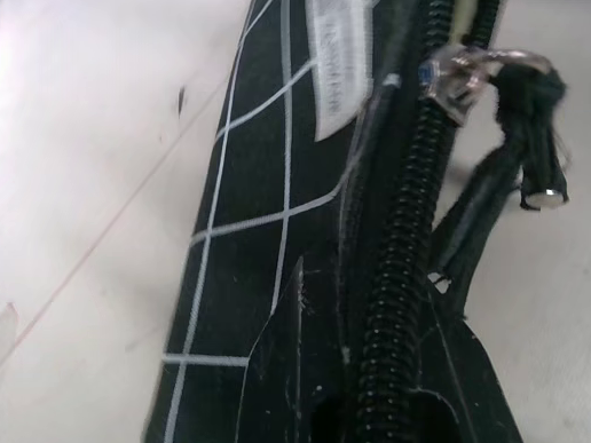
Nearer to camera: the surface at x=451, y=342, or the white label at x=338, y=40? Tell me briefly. Looks like the surface at x=451, y=342.
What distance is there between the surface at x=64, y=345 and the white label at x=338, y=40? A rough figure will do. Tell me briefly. ~0.15 m
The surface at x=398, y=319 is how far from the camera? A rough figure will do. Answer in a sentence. It's about 0.06 m away.
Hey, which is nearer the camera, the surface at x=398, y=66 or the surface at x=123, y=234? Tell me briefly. the surface at x=398, y=66
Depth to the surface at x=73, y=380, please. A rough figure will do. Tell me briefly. Roughly 0.16 m from the viewpoint.
